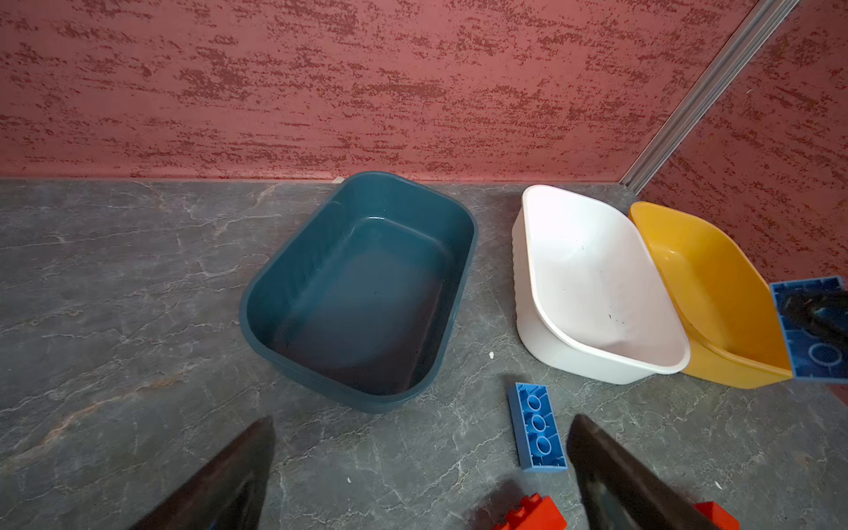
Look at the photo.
Camera distance of the white tub seen at x=599, y=323? Use a full sentence.

Seen from the camera, the white tub seen at x=599, y=323 lies at a depth of 370 millimetres.

Operator question: is the white tub seen at x=599, y=323 on the right of the gripper?

Yes.

